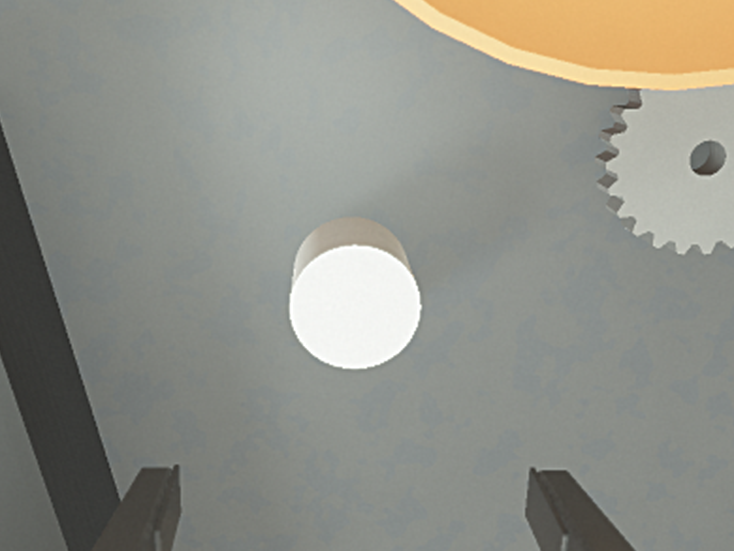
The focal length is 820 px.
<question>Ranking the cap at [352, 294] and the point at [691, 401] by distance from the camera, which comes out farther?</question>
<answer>the point at [691, 401]</answer>
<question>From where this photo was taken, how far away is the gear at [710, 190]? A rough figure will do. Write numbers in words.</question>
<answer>twenty-three centimetres</answer>
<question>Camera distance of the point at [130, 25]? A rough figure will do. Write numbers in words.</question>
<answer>twenty-one centimetres</answer>
